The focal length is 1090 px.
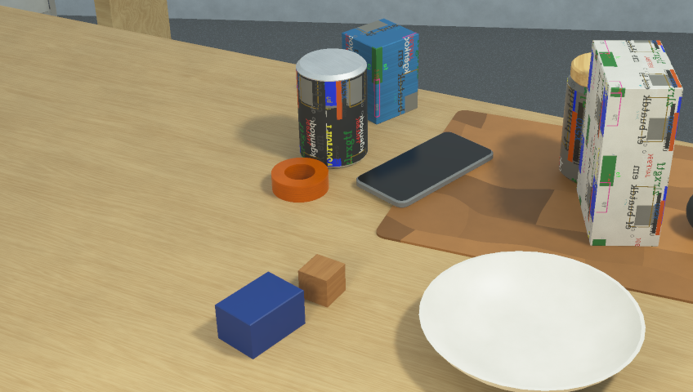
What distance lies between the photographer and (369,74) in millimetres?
1220

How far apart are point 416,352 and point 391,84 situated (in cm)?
41.6

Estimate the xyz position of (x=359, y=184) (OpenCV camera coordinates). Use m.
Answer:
(0.013, -0.012, 1.120)

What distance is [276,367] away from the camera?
0.893 meters

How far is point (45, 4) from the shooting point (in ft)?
8.315

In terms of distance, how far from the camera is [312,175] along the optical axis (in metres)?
1.135

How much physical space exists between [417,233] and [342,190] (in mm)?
111

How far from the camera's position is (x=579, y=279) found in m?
0.946

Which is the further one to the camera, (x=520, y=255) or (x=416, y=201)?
(x=416, y=201)

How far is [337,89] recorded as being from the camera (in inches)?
43.67

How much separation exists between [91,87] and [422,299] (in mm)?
614

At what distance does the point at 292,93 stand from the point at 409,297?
0.427 m

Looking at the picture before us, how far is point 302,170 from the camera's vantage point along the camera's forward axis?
1.139 m

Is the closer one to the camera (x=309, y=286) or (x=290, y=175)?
(x=309, y=286)

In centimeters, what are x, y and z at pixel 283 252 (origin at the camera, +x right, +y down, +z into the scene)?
(-5.9, 5.4, 103.2)

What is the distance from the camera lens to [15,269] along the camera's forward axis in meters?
1.018

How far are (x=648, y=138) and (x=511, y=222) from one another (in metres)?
0.165

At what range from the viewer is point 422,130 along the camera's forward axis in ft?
4.043

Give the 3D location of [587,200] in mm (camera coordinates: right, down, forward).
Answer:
(231, 4, 1042)

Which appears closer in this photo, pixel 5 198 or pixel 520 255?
pixel 520 255
